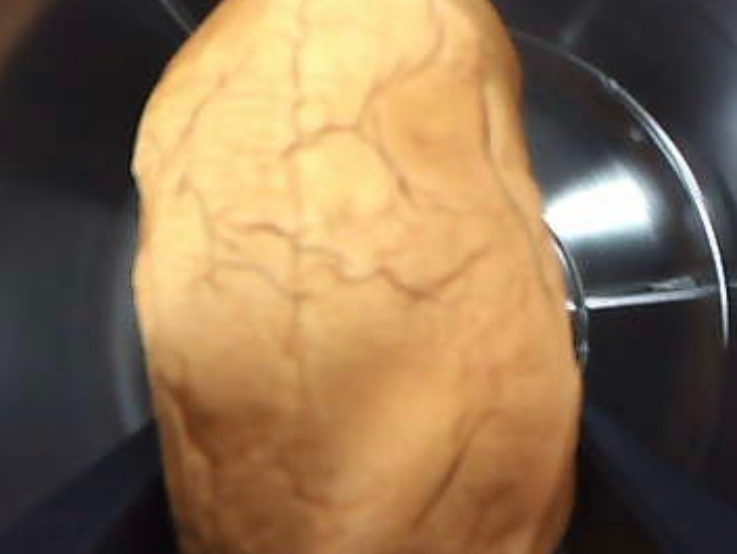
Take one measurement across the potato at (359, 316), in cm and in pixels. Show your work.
Actual span ≈ 4.7 cm
Edge pixels: (145, 353), (565, 281)
Span in the image = √((565 − 145)² + (353 − 281)²) = 426 px
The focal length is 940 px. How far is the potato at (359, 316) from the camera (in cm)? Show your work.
Distance = focal length × actual span / span in the image = 940 × 4.7 / 426 = 10.4 cm
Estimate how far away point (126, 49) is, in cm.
13.9
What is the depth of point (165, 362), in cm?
9.6
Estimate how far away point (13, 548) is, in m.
0.084
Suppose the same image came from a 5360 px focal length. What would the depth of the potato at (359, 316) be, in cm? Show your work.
Distance = focal length × actual span / span in the image = 5360 × 4.7 / 426 = 59.1 cm
